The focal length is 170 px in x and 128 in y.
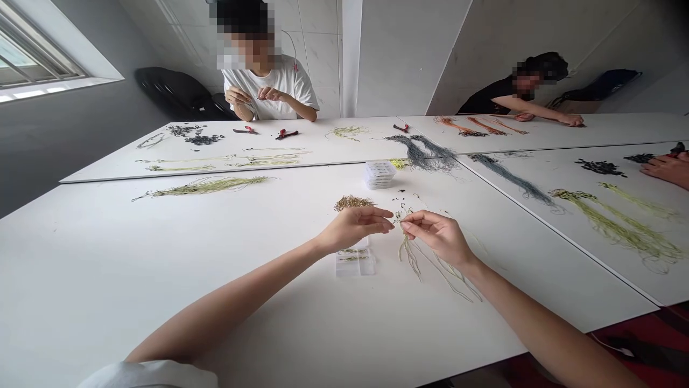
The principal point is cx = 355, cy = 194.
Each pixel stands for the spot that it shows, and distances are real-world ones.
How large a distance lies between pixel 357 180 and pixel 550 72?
1548 mm

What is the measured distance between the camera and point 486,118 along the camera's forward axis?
1076 mm

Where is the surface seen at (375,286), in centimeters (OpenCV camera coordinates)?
(3.4, 20.8, 28.9)

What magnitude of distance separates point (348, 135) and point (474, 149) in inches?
21.51

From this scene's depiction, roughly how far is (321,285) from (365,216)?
16.9 centimetres

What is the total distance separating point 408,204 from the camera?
450 millimetres

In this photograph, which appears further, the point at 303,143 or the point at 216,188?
the point at 303,143

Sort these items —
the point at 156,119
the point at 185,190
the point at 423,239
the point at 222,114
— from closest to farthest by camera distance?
the point at 423,239
the point at 185,190
the point at 156,119
the point at 222,114

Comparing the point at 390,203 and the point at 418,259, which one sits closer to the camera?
the point at 418,259

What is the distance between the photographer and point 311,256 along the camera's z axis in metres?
0.23

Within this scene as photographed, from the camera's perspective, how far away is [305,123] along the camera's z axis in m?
0.87

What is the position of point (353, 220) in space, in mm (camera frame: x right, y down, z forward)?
(-2, 56, 262)

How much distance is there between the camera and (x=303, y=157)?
58.8cm

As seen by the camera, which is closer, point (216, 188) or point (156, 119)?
point (216, 188)

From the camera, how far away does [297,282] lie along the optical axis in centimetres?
29.0

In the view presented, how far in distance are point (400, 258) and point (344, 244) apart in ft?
0.50

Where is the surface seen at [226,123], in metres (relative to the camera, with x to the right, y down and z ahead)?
(-0.635, -0.456, 0.838)

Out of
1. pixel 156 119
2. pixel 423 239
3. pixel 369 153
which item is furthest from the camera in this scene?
pixel 156 119

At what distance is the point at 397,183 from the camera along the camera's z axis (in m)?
0.52

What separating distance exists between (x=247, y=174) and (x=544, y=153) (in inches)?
46.36

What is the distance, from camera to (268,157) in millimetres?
583

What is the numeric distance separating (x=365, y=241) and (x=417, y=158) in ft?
1.52

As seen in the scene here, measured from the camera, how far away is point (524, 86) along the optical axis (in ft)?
3.43
